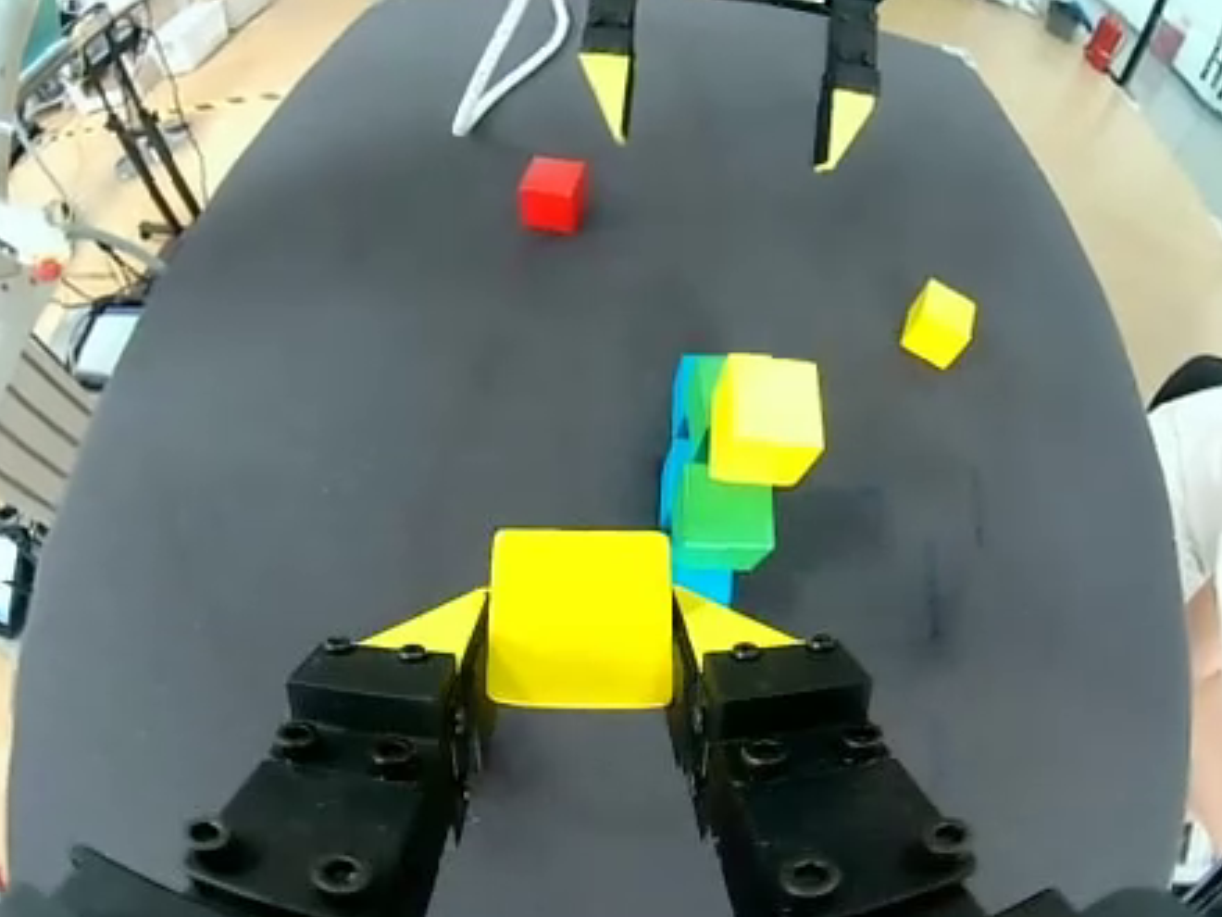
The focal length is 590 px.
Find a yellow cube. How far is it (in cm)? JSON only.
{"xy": [765, 395], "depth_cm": 17.1}
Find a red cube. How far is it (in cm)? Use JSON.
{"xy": [556, 182], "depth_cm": 30.8}
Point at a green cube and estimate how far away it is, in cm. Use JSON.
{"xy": [723, 526], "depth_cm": 18.0}
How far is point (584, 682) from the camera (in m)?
0.08
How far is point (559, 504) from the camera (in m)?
0.24
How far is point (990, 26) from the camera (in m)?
2.50
